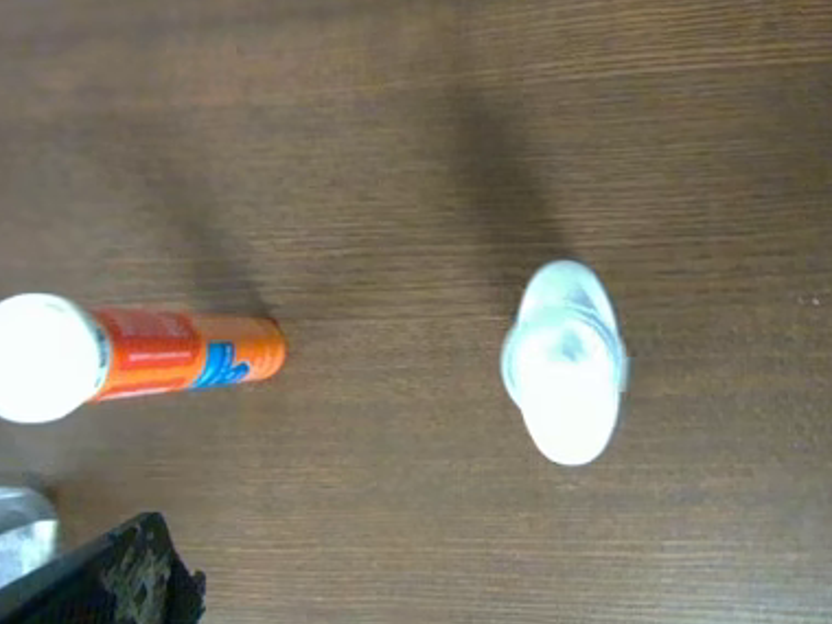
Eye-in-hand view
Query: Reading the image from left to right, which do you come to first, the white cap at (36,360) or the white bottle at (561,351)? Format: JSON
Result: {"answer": "the white cap"}
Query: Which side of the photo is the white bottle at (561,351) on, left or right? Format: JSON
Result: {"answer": "right"}
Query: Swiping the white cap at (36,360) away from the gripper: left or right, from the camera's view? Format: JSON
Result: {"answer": "left"}
